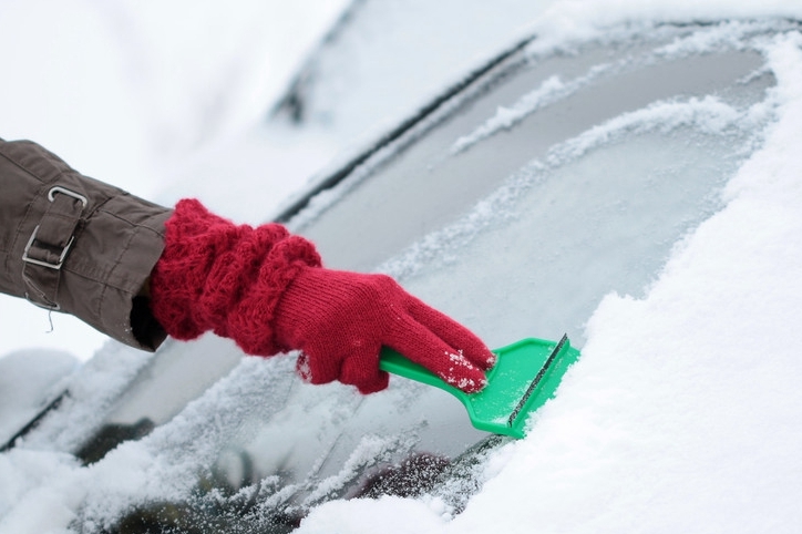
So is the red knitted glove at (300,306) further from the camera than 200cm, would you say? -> nope
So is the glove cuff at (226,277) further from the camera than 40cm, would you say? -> yep
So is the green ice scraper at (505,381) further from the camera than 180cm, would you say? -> nope
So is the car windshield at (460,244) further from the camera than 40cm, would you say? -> yep
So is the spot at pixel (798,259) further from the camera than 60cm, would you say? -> yep
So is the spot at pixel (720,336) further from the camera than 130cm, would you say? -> nope
